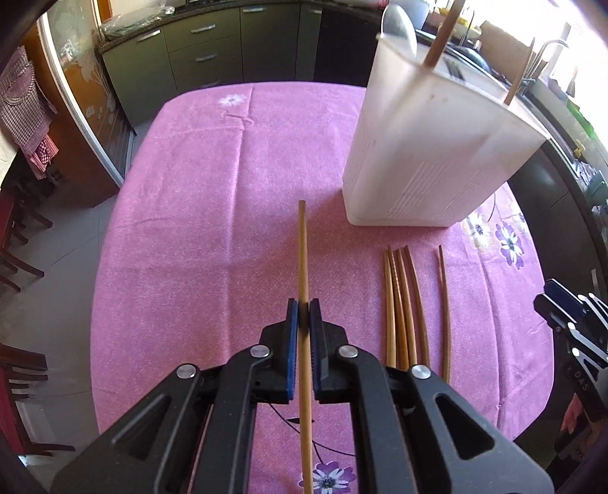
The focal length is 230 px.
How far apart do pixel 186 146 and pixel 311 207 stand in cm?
17.9

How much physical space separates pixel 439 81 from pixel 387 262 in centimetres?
15.5

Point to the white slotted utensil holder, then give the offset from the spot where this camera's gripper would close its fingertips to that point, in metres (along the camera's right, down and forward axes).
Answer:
(429, 152), offset (0.079, -0.094, -0.011)

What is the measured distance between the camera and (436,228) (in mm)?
224

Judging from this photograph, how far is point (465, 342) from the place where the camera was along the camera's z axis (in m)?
0.174

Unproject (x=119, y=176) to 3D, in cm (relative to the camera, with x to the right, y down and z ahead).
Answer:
(-97.3, -38.8, 92.1)

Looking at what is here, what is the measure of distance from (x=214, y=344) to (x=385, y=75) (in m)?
0.215

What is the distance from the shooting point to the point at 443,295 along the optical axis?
192mm

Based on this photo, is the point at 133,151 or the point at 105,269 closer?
the point at 105,269

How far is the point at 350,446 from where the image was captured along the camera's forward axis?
136mm

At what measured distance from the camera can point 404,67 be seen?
77mm

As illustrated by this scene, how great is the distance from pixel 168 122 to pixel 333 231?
0.957 ft

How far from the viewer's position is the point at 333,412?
0.488 feet

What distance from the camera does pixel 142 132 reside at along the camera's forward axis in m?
1.260

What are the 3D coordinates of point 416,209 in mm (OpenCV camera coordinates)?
(100, -34, 185)

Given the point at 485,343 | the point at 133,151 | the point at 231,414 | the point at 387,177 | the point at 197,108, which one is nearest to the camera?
the point at 231,414

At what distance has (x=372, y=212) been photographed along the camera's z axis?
0.613 feet
